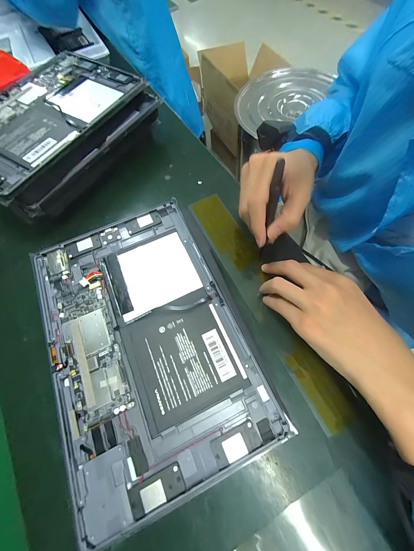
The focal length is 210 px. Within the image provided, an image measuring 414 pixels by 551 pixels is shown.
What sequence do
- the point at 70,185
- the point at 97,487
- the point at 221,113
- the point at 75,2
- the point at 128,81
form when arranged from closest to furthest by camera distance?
the point at 97,487 < the point at 70,185 < the point at 128,81 < the point at 75,2 < the point at 221,113

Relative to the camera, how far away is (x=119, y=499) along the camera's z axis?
0.163 meters

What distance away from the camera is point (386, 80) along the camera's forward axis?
17.4 centimetres

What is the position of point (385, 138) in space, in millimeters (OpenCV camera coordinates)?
(168, -129, 195)

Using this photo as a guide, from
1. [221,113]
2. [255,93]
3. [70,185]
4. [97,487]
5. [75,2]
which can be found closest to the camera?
[97,487]

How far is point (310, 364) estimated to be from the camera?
0.235 metres

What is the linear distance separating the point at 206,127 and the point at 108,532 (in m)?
1.330

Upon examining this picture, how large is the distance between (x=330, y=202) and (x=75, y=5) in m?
0.752

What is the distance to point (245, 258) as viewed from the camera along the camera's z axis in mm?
296

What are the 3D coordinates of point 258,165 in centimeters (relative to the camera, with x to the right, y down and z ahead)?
(5.3, -11.3, 21.3)

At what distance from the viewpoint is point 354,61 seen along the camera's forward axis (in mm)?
271

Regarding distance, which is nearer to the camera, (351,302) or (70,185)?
(351,302)

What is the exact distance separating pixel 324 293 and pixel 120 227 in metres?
0.226

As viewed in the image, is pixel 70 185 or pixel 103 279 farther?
pixel 70 185

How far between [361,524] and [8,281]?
1.526 ft

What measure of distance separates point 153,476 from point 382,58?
38.8 centimetres

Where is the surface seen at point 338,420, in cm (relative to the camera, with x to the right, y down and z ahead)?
(13.3, 14.6, 21.9)

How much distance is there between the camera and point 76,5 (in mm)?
495

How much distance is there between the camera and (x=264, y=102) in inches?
29.78

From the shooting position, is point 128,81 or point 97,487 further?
point 128,81

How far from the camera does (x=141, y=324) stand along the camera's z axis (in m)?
0.208

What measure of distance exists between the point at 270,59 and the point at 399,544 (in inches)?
62.94

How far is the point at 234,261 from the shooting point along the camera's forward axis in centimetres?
29.0
